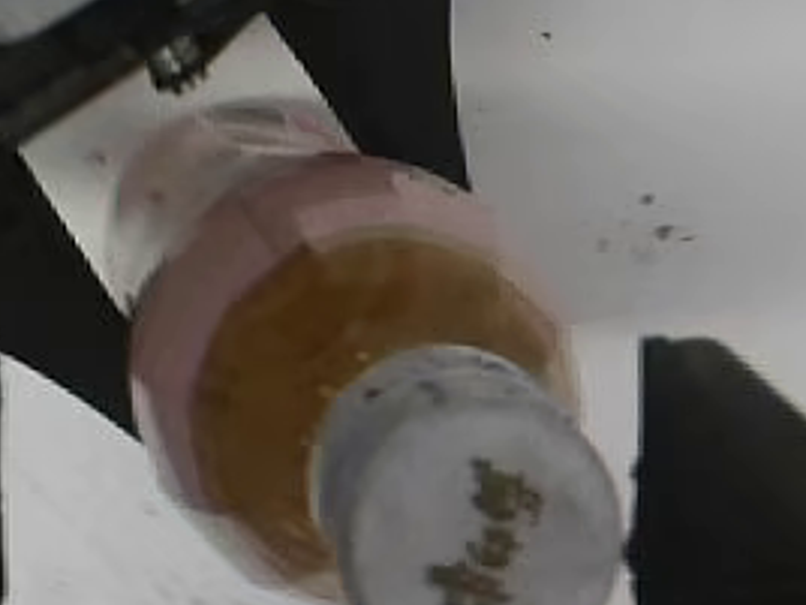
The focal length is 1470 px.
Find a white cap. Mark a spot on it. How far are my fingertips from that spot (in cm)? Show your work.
Where the fingertips would meet: pixel (330, 458), depth ≈ 12.1 cm
White cap: pixel (467, 504), depth ≈ 14.7 cm
Forward = object depth − fingertip depth = 14.7 − 12.1 = 2.6 cm
Right of the fingertips ≈ 1.3 cm
Down from the fingertips ≈ 1.0 cm
Total distance = √(forward² + right² + down²) = √(2.6² + 1.3² + 1.0²) = 3.1 cm
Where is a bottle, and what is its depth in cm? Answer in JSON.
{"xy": [353, 386], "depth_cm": 16.3}
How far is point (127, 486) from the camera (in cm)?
36.4
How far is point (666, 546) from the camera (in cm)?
11.2
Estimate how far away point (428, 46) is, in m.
0.241
